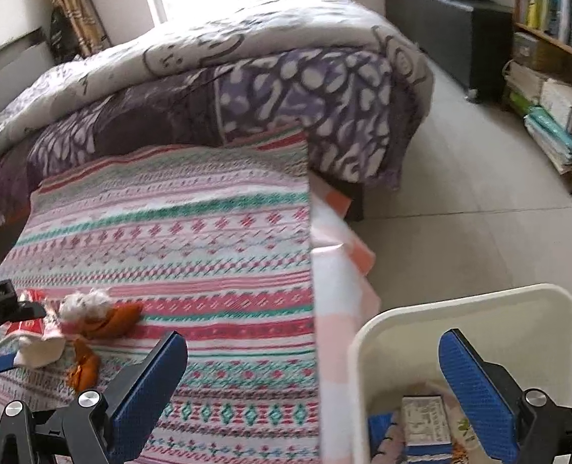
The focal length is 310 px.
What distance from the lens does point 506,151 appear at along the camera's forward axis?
739mm

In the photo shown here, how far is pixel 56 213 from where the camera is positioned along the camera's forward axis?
0.44 meters

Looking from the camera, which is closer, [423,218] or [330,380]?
[330,380]

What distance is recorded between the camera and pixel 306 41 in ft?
1.46

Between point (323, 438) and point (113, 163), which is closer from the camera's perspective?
point (323, 438)

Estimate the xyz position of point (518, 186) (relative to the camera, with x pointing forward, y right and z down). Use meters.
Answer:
(0.635, 0.597, -0.128)

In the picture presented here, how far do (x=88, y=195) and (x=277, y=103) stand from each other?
34.2cm

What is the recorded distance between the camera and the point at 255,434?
185 millimetres

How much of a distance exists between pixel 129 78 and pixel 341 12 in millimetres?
436

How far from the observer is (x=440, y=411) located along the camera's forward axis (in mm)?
308

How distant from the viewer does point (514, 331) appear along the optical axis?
23.0cm

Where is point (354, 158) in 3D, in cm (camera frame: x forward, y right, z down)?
(42.2, 9.4, -10.4)

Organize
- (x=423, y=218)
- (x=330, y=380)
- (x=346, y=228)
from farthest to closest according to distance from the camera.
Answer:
(x=423, y=218)
(x=346, y=228)
(x=330, y=380)

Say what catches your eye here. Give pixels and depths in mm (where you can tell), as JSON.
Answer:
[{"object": "white bin", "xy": [415, 316], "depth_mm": 225}, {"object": "bookshelf", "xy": [567, 20]}]

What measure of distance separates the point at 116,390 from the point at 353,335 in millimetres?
189

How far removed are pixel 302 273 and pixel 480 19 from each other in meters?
1.05

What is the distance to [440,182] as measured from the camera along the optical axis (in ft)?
2.29

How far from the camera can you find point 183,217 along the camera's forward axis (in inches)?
13.70
